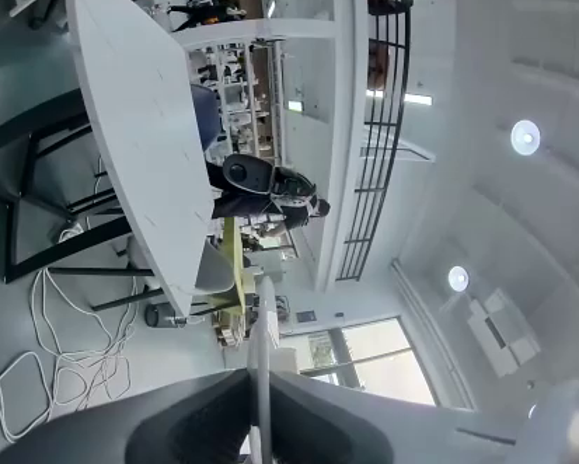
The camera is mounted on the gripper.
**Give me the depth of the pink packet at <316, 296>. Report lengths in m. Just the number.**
Pink packet not found

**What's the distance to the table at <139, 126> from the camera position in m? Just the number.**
0.32

